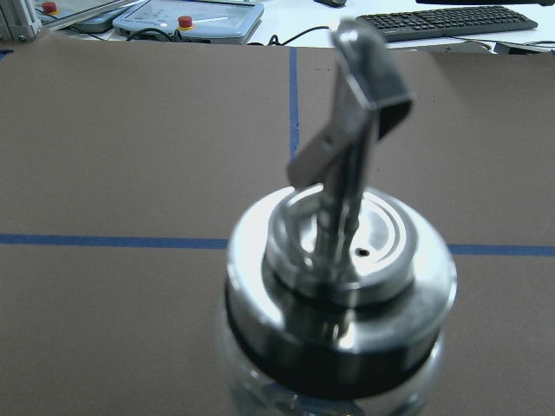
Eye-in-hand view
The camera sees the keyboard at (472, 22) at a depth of 0.97 m.
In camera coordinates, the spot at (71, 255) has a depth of 0.30 m.
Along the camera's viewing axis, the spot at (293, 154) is 0.40 m out.
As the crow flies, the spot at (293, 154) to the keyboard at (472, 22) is 0.83 m.
